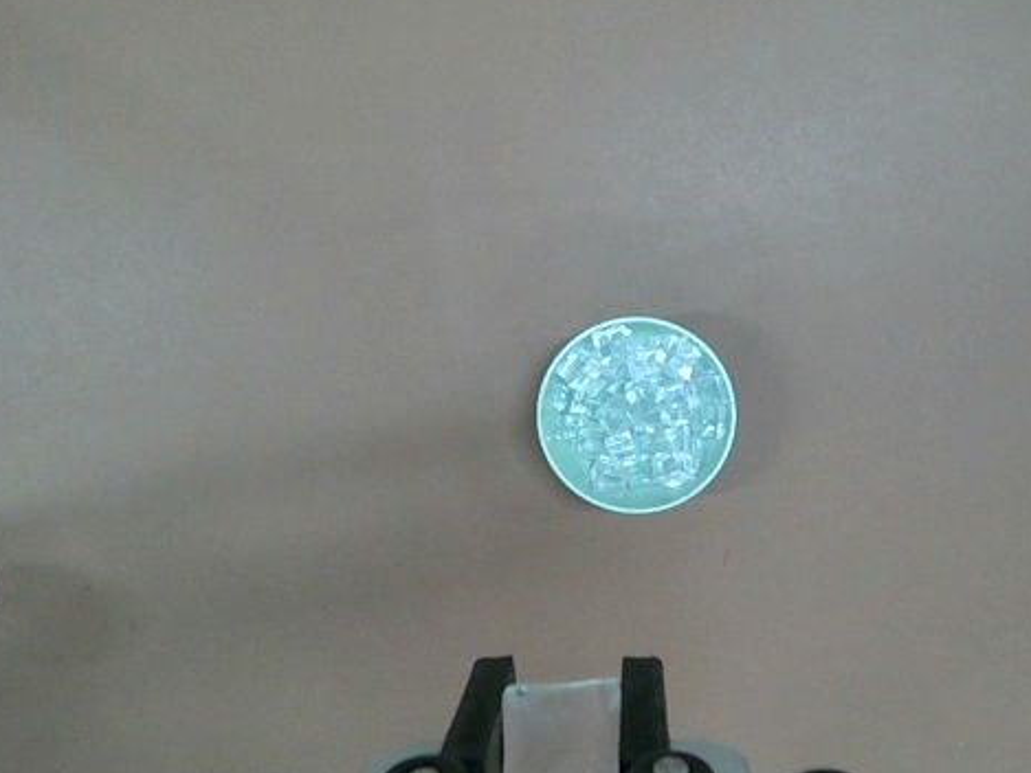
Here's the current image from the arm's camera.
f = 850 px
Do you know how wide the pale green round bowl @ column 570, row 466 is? 13.4cm.
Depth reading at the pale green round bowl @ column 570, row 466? 58.9cm.
